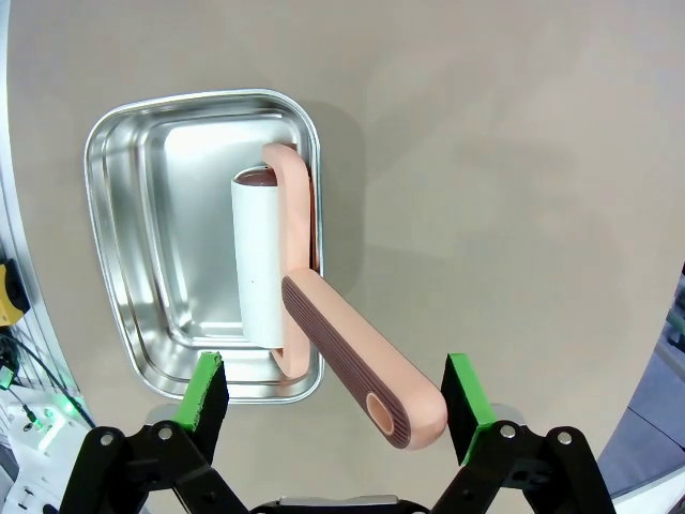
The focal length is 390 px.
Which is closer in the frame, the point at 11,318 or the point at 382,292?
the point at 382,292

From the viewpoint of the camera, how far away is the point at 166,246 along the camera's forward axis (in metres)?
0.248

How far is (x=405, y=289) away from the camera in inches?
10.62

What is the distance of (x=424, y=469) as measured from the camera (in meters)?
0.354

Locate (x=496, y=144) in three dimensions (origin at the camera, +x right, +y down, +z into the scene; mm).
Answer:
(99, -78, 231)

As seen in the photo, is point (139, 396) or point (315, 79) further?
point (139, 396)

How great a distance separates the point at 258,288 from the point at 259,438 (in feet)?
0.633

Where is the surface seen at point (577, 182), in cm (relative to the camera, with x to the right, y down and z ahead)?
(16.9, -5.9, 24.2)

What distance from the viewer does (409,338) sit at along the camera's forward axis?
0.287 metres

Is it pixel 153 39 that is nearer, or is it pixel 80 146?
pixel 153 39

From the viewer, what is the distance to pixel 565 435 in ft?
0.282

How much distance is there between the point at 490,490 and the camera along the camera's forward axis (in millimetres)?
73

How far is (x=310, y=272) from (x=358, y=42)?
138 millimetres

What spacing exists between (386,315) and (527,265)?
11.1 centimetres

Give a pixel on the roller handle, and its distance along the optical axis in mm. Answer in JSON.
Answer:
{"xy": [353, 369], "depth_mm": 136}

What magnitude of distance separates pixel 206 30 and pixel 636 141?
31.5cm

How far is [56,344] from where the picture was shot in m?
0.452

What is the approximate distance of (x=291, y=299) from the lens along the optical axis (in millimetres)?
186
